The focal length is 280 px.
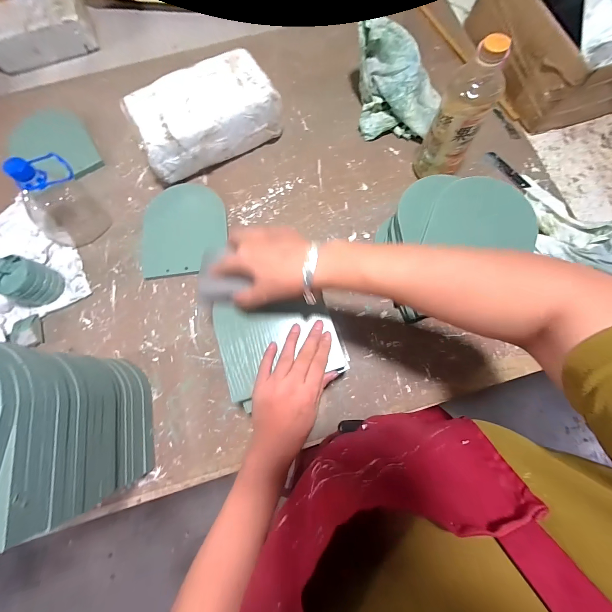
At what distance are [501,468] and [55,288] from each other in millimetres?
643

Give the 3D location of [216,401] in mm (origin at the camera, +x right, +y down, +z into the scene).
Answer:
(-139, 150, 431)

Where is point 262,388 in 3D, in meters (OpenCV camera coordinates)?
(-0.050, 0.095, 0.318)

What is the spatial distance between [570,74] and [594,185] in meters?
0.208

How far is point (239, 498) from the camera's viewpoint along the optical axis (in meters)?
0.290

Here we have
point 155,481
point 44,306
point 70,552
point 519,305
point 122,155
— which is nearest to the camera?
point 519,305

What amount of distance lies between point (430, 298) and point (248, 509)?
10.93 inches

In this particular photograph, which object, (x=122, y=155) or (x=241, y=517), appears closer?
(x=241, y=517)

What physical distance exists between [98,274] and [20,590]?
1812mm

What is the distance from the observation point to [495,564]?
15.1 cm

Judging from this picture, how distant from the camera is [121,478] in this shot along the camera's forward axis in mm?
343

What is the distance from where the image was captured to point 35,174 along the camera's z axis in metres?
0.403

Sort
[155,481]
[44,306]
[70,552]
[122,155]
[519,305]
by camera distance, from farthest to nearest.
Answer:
[70,552] → [122,155] → [44,306] → [155,481] → [519,305]

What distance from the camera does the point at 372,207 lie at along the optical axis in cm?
51.2

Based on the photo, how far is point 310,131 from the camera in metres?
0.559

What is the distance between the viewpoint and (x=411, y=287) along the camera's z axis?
24.4 cm

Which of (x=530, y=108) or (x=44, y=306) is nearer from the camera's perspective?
(x=44, y=306)

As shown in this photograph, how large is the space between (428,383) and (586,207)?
47.9 centimetres

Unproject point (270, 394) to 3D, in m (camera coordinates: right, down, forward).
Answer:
(-0.041, 0.101, 0.313)

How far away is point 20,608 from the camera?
123.1 cm

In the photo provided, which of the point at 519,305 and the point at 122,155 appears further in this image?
the point at 122,155

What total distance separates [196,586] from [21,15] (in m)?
1.018

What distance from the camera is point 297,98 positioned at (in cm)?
57.6
